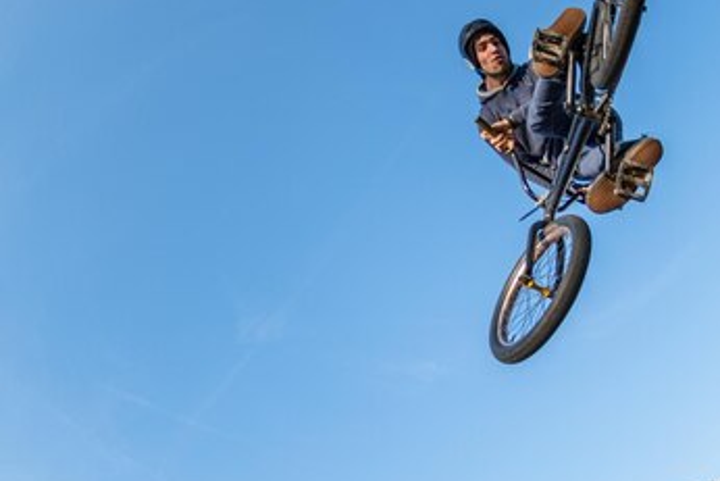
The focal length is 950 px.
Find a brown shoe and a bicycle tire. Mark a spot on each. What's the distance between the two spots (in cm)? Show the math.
Brown shoe: pixel (625, 175), depth ≈ 282.1 cm
Bicycle tire: pixel (621, 5), depth ≈ 269.7 cm
Difference across the image ≈ 46.7 cm
Depth difference = 282.1 - 269.7 = 12.4 cm
Total distance = √(difference across the image² + depth difference²) = √(46.7² + 12.4²) = 48.3 cm
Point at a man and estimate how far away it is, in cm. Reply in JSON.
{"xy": [542, 105], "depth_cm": 295.0}
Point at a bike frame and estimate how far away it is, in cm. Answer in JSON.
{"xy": [573, 148], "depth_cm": 290.6}
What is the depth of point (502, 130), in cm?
310.0
